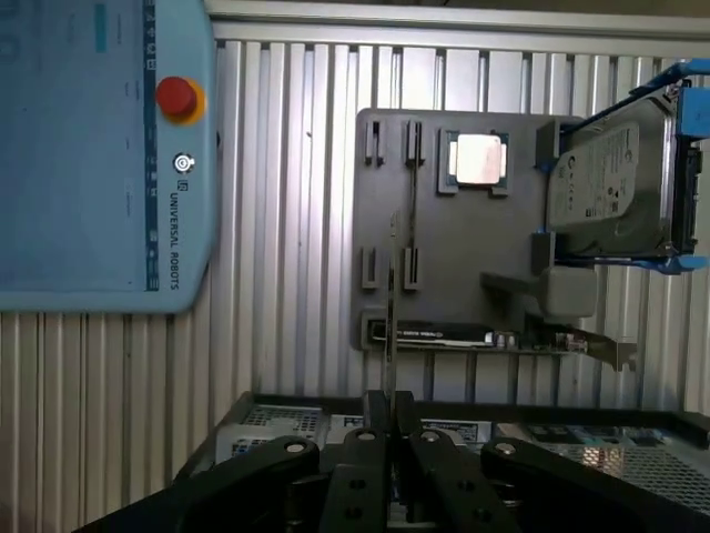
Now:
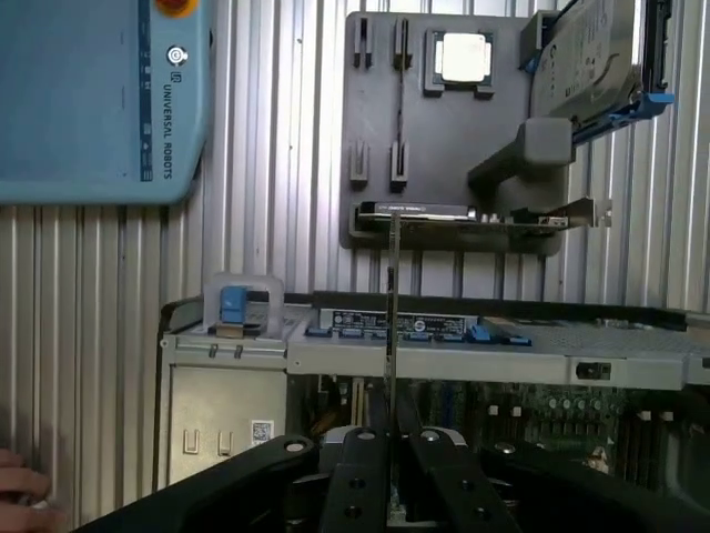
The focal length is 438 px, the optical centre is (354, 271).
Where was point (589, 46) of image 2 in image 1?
[612, 176]
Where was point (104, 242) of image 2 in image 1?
[109, 343]
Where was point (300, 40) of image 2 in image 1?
[309, 134]
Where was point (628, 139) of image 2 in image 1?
hidden
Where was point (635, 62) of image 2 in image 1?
[663, 216]
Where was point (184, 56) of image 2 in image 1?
[191, 163]
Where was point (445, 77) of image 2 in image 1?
[459, 179]
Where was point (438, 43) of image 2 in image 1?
[452, 144]
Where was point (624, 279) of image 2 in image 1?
[640, 380]
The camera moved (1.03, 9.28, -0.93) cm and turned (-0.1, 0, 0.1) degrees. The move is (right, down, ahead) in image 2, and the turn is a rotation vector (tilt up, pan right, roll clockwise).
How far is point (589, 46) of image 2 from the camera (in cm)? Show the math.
Same point in image 1: (612, 176)
Lens distortion: small
Without the rotation = (612, 176) rotated by (0.1, 0, -0.1) degrees = (612, 175)
Parallax in y = 175 − 46 = 129 px
Pixels from centre = 175 − 271 = -96 px
Depth = (focal length × move down − pixels from centre × move ahead) ÷ parallax = (438 × 9.28 − (-96) × (-0.93)) ÷ 129 = (4064.64 − 89.28) ÷ 129 = 3975.36 ÷ 129 = 30.8 cm
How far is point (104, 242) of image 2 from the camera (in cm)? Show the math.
Same point in image 1: (109, 343)
Lens distortion: small
Without the rotation = (109, 343) rotated by (0.1, 0, -0.1) degrees = (109, 343)
Parallax in y = 343 − 242 = 101 px
Pixels from centre = 343 − 271 = 72 px
Depth = (focal length × move down − pixels from centre × move ahead) ÷ parallax = (438 × 9.28 − 72 × (-0.93)) ÷ 101 = (4064.64 − (-66.96)) ÷ 101 = 4131.6 ÷ 101 = 40.9 cm
